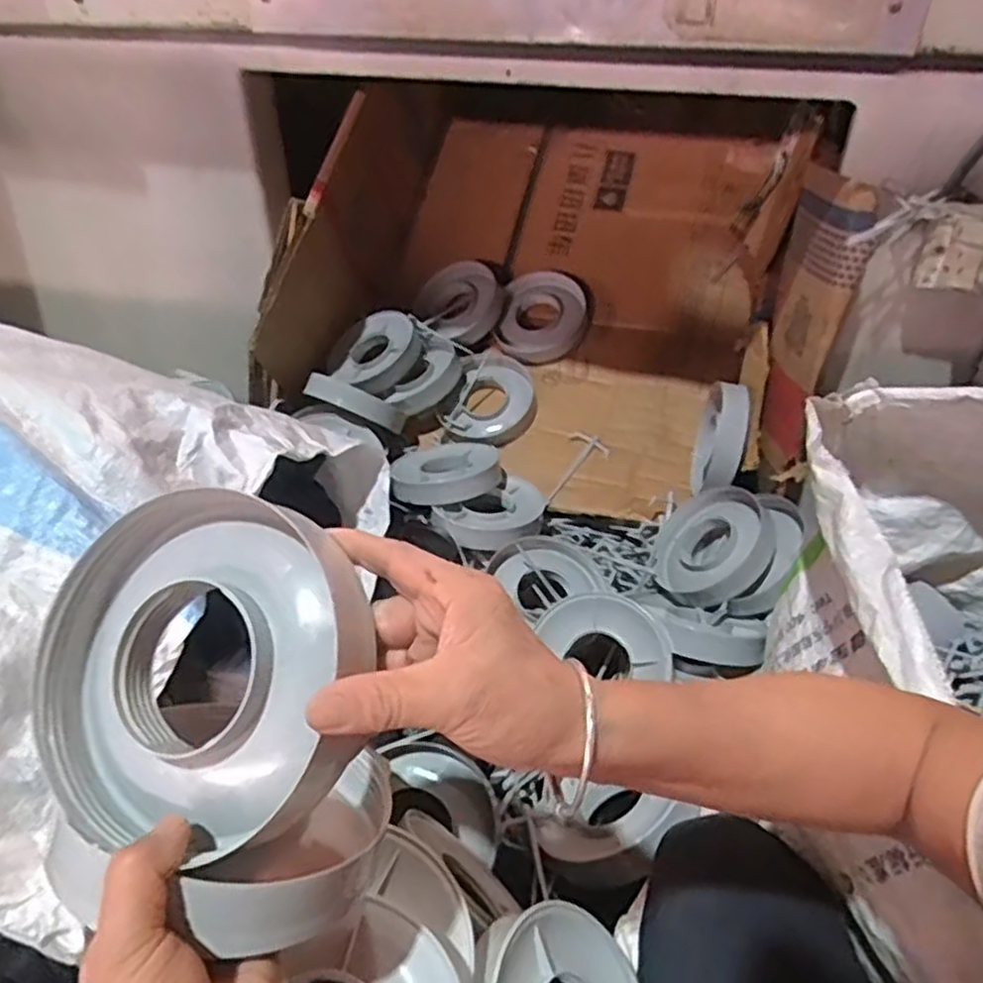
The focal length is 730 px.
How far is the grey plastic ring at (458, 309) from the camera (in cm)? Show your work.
Endpoints: (431, 329), (491, 269)
True size ≈ 14.3 cm
Size in the image = √((491 − 431)² + (329 − 269)²) = 85 px
Distance from the camera = focal length × true size / size in the image = 730 × 14.3 / 85 = 122.8 cm
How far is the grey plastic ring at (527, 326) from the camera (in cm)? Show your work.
Endpoints: (542, 271), (542, 365)
True size ≈ 15.5 cm
Size in the image = 365 − 271 = 94 px
Distance from the camera = focal length × true size / size in the image = 730 × 15.5 / 94 = 120.4 cm
